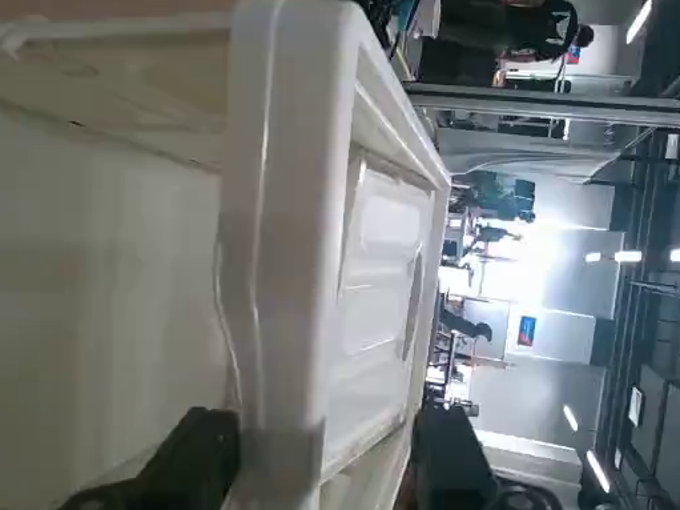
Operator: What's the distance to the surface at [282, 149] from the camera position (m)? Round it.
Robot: 0.12 m
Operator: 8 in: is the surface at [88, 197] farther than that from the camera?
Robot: yes
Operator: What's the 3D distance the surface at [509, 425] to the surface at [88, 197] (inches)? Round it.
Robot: 293 in
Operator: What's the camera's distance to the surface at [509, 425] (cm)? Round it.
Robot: 694 cm
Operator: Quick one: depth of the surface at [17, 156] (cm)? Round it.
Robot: 29 cm
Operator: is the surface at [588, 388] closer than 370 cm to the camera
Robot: no
